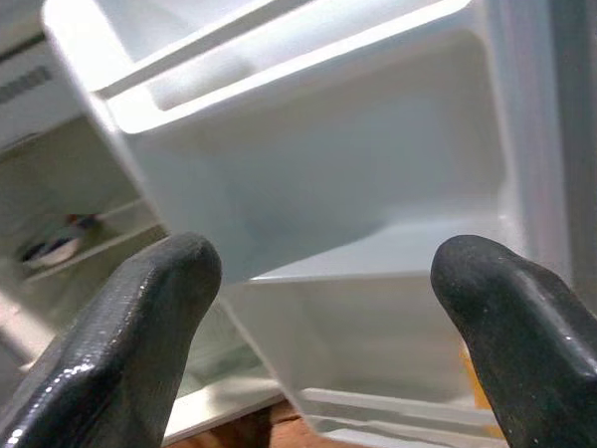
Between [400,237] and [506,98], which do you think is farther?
[400,237]

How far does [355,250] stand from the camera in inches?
17.80

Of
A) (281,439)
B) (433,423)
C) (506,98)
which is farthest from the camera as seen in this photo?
(281,439)

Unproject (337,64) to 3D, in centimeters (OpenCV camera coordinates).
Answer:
(2.7, -11.0, 28.0)

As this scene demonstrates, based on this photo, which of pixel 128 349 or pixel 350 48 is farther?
pixel 350 48

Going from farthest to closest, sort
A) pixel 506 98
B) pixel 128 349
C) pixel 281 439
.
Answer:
pixel 281 439, pixel 506 98, pixel 128 349

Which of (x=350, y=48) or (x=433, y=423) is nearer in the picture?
(x=350, y=48)

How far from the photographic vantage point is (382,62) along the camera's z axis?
0.277 meters

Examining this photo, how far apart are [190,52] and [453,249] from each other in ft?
0.963

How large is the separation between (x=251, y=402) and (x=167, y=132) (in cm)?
66.1

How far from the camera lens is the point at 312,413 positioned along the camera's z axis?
0.644m

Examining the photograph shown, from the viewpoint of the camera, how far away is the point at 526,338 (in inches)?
2.63

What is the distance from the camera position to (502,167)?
1.111 feet

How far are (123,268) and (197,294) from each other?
20 mm

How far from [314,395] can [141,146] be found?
0.436 m

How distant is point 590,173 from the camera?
0.337m

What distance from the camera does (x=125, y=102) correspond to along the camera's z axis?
0.391 m

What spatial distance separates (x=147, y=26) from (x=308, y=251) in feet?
0.957

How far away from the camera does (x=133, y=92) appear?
38.1 centimetres

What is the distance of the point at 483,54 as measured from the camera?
284 mm

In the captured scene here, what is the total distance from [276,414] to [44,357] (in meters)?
0.891

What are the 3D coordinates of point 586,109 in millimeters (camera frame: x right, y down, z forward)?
(222, -89, 309)

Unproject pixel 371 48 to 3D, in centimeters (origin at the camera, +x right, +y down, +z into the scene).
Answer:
(4.8, -11.5, 26.4)
